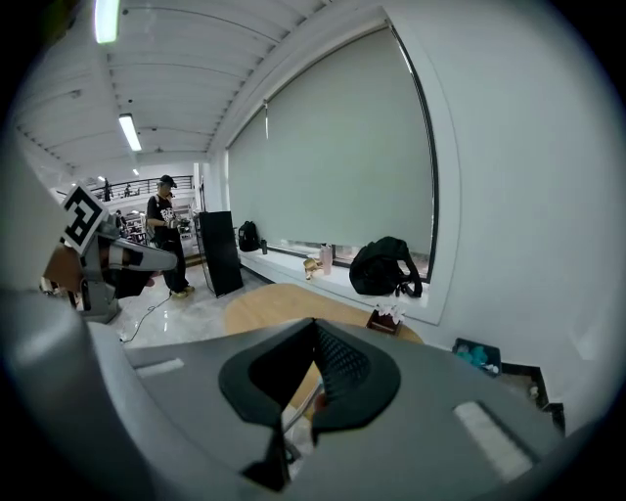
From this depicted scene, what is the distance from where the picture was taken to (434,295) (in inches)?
25.20

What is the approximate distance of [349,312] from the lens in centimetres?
65.6

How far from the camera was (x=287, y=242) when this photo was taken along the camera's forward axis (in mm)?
2037

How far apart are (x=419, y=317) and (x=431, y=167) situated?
0.895 metres

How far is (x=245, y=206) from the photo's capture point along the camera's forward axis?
2336 mm

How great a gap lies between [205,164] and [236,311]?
473.9 cm

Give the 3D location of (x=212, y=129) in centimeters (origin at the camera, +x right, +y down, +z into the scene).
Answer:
(-211.9, -243.6, 216.5)

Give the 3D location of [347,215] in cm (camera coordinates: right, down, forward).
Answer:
(25.3, -26.0, 114.9)

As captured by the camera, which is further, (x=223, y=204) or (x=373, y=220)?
(x=223, y=204)

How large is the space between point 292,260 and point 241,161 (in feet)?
6.565

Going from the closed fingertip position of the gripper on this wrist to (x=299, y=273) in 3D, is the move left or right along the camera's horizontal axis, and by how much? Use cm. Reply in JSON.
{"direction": "left", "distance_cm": 14.8}

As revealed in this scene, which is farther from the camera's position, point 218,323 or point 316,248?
point 316,248

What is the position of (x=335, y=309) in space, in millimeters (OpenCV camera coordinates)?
(93, 301, 688)

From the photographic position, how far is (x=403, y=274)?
890mm

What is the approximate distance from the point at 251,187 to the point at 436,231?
7.611 ft

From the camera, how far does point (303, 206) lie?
4.746 feet

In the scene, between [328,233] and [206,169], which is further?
[206,169]

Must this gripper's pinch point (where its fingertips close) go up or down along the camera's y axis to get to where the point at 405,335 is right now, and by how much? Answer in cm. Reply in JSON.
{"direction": "down", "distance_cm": 28.4}

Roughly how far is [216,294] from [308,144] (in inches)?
77.32

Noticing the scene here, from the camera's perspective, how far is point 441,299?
615 millimetres

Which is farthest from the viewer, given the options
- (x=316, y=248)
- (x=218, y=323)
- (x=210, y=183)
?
(x=210, y=183)

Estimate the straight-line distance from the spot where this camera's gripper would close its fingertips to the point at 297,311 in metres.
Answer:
0.645

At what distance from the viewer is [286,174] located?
1.509m

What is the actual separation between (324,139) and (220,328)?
191.1 centimetres

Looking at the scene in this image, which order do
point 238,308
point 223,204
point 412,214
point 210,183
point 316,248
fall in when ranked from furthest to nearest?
1. point 210,183
2. point 223,204
3. point 316,248
4. point 412,214
5. point 238,308

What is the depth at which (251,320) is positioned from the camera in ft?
2.071

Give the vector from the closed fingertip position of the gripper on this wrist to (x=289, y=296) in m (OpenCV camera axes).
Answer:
(-0.153, 0.229, 0.735)
